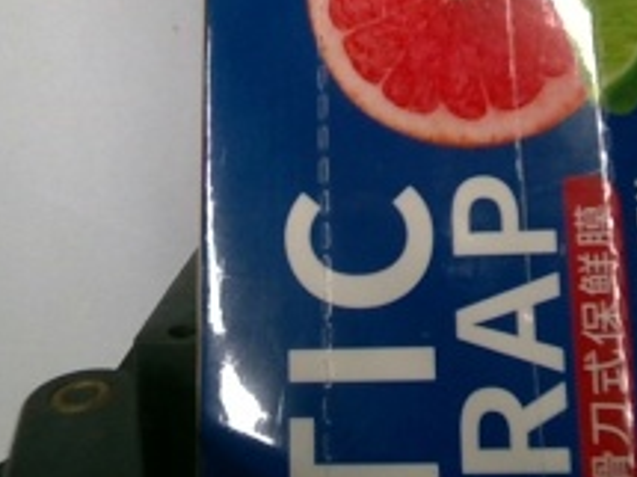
distance from the box near (442,241) to the point at (374,445) - 18 millimetres
far object the point at (214,179) vs the point at (54,146) - the point at (54,146)
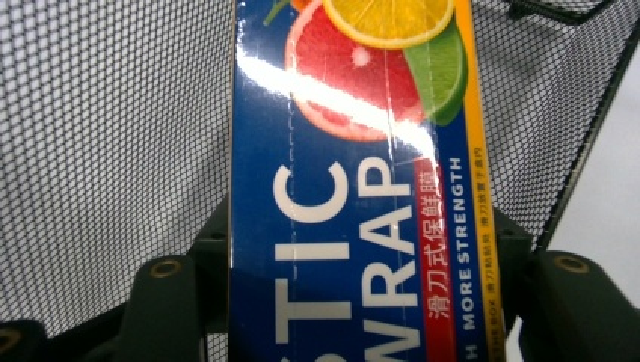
distance from the point at (438,213) to the plastic-wrap box near (355,189) - 17 millimetres
far object the point at (59,73) vs the point at (341,65) - the point at (59,73)
